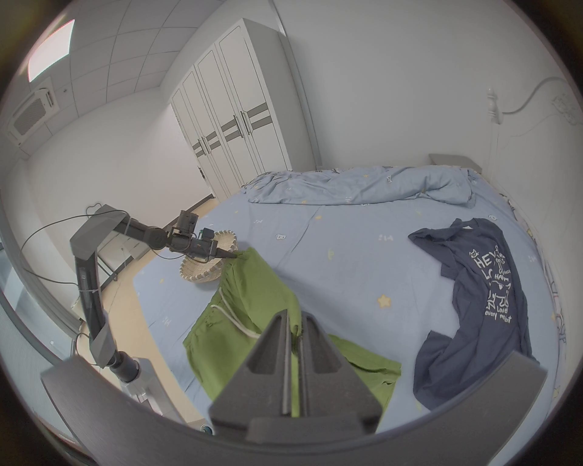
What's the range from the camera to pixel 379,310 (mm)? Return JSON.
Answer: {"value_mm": 321}
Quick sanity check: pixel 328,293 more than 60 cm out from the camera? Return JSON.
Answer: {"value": false}
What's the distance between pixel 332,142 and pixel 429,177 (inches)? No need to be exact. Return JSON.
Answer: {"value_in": 47}
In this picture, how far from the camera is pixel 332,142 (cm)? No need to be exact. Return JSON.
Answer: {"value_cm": 151}
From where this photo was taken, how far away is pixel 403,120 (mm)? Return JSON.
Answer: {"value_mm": 1022}
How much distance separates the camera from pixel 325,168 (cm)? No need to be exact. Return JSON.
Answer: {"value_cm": 174}
